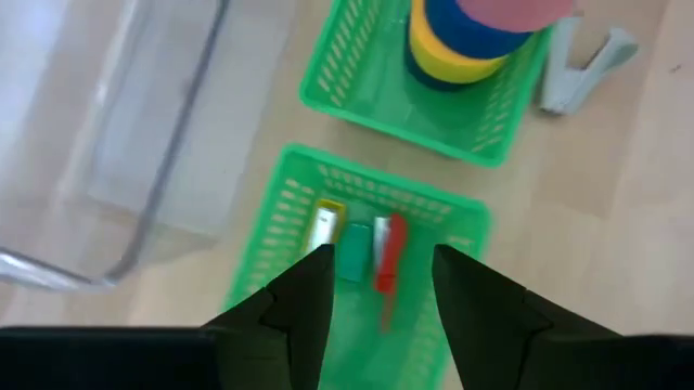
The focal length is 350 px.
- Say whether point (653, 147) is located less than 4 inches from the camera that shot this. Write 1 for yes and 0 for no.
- 0
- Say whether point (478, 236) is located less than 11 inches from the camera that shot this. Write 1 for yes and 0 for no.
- 1
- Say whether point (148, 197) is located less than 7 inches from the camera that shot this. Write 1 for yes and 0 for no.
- 0
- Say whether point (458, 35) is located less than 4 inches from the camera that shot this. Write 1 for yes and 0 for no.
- 0
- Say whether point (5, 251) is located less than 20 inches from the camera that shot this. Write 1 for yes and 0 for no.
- 1
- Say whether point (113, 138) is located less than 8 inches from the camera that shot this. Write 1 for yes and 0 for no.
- 0
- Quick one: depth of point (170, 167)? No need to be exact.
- 10 inches
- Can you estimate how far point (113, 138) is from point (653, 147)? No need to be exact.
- 15 inches
